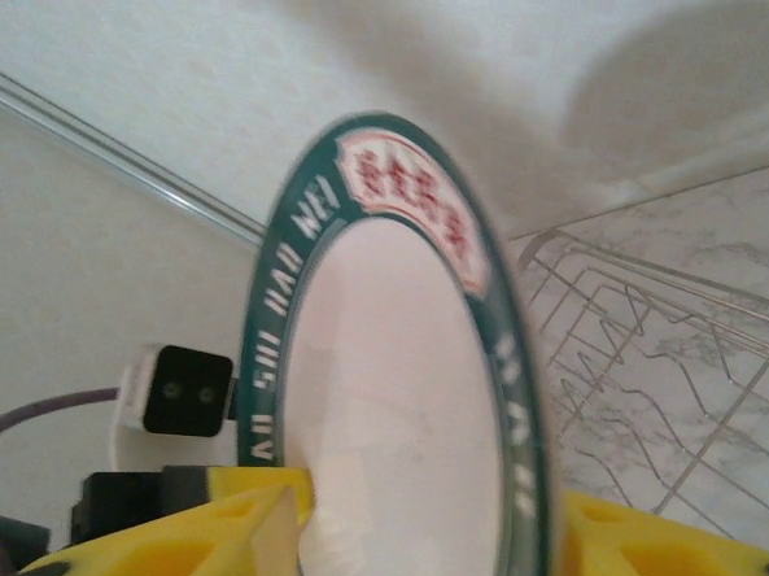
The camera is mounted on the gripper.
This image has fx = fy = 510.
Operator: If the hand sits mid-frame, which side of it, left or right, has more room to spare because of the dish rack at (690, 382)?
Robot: left
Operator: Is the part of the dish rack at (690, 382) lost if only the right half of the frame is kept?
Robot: no
